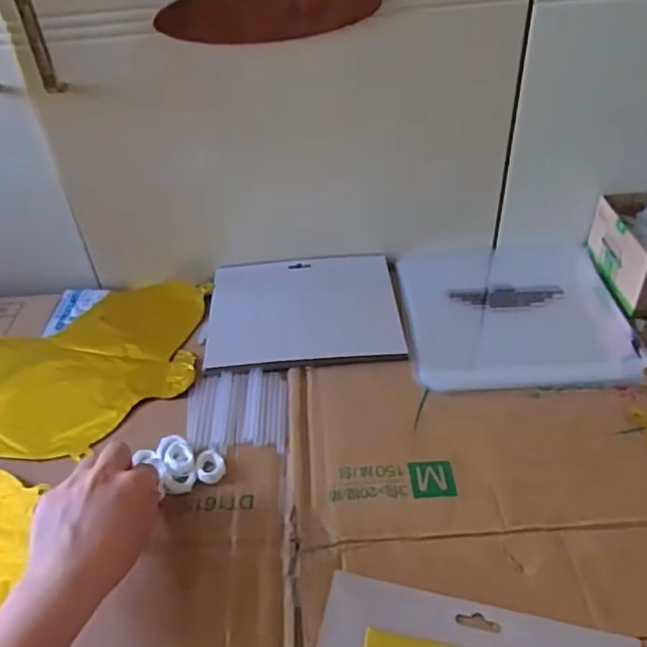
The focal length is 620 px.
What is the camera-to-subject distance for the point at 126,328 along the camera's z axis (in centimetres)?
65.6

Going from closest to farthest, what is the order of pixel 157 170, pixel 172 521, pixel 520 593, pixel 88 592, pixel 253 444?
pixel 88 592, pixel 520 593, pixel 172 521, pixel 253 444, pixel 157 170

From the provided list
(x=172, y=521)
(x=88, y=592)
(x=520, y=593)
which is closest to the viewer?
(x=88, y=592)

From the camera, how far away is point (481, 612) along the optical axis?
407 millimetres

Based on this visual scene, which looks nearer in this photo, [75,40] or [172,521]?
[172,521]

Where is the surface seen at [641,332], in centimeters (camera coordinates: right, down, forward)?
(30.7, 0.8, 60.5)

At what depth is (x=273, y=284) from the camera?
68.0cm

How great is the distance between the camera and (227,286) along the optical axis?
0.678 meters

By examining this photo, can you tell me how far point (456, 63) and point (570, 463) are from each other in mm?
432

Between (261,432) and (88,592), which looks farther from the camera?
(261,432)

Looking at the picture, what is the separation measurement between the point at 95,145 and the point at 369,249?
32.1cm

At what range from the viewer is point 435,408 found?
538 millimetres

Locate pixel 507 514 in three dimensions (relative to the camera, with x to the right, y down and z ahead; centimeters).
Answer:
(13.5, 14.0, 45.9)

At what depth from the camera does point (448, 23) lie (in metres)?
0.663

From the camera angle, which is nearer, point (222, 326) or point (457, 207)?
point (222, 326)

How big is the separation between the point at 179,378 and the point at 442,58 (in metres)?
0.440

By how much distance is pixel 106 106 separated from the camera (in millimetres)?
598

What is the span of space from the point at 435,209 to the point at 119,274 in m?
0.372

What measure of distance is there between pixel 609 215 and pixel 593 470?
28.8cm

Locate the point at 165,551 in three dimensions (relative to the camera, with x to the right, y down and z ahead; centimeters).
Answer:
(-11.5, 16.5, 44.6)

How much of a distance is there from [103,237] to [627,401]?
0.547 meters

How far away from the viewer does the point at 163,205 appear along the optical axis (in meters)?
0.672

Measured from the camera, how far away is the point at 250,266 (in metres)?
0.701
